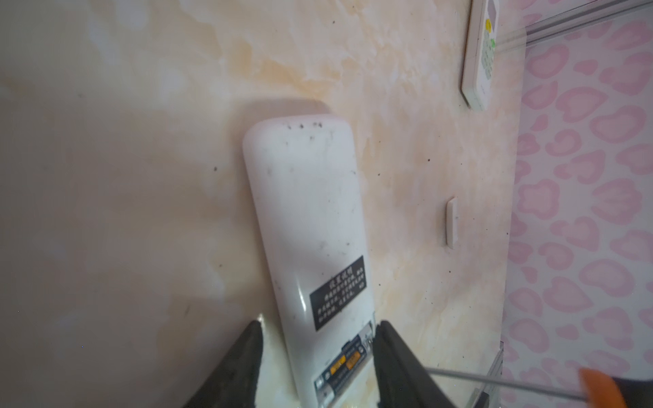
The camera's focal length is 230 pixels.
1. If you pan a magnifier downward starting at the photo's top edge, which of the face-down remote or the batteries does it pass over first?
the face-down remote
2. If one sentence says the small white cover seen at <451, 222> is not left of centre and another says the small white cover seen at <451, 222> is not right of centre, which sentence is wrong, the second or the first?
the second
